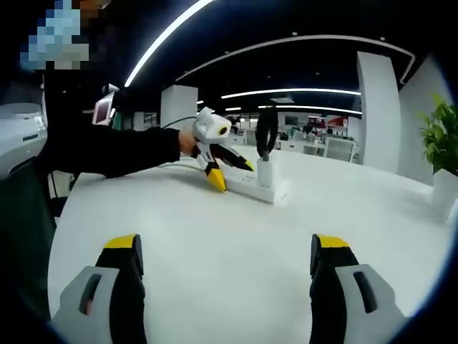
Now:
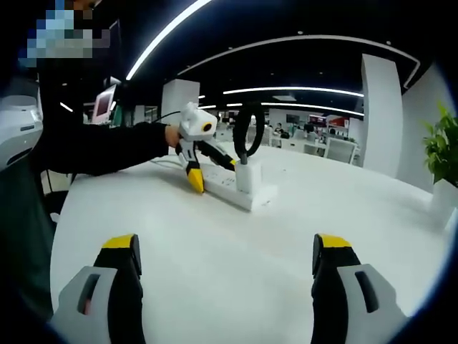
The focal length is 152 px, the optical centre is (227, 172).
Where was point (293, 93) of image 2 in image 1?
[290, 95]
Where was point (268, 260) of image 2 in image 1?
[261, 254]
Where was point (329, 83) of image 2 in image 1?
[326, 83]
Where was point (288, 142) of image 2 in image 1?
[287, 143]
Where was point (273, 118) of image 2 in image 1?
hidden
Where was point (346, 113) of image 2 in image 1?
[344, 112]
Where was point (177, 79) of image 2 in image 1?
[175, 85]
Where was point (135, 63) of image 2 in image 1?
[134, 68]
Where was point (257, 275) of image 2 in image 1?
[249, 269]
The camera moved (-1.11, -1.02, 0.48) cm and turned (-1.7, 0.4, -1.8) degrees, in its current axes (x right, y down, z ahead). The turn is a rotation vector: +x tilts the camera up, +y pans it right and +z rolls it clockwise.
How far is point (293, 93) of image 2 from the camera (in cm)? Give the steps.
In image 1: (290, 95)
Lens distortion: too large to triangulate
Estimated depth ≈ 430.1 cm
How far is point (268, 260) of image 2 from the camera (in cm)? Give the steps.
In image 1: (261, 254)
Lens distortion: too large to triangulate
Estimated depth ≈ 13.5 cm
